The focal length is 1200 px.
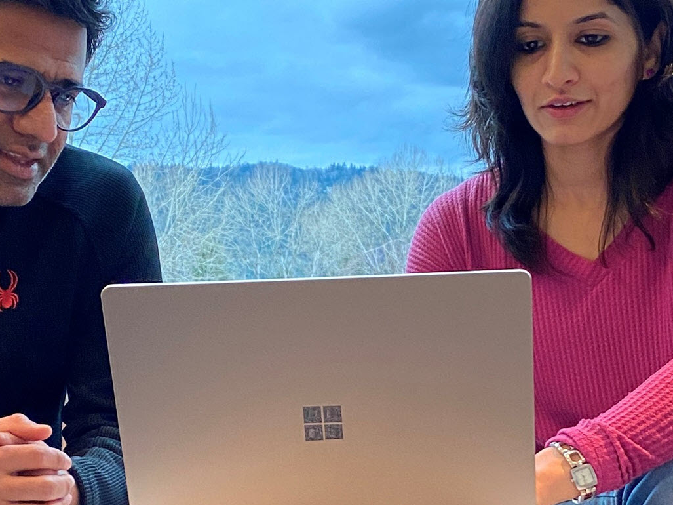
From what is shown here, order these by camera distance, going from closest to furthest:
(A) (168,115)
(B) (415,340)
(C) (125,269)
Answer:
1. (B) (415,340)
2. (C) (125,269)
3. (A) (168,115)

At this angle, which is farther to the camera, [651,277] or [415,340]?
[651,277]

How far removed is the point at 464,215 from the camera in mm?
1879

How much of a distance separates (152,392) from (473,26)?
986 mm

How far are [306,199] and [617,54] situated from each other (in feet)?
3.11

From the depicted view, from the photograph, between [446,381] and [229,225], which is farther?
[229,225]

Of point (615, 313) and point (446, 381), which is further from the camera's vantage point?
point (615, 313)

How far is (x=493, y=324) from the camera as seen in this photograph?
40.1 inches

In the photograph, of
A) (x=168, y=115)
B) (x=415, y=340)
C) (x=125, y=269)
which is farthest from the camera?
(x=168, y=115)

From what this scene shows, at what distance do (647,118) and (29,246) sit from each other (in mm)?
909

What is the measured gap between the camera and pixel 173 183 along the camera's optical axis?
2.52m

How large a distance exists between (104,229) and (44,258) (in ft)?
0.34

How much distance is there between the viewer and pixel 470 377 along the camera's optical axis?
3.39 feet

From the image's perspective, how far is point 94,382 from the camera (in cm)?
165

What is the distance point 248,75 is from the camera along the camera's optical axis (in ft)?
8.21

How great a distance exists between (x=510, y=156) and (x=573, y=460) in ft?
2.22

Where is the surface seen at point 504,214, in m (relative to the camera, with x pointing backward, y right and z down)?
(-1.82, 0.25, -0.06)

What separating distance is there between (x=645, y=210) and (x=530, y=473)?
30.3 inches

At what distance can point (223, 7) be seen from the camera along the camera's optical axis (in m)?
2.50

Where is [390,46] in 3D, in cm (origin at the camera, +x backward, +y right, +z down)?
(-254, 11, -43)

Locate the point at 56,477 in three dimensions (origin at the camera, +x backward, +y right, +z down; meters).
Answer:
(-1.28, -0.30, 0.24)

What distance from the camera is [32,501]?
127cm

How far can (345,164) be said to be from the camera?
2.53 metres
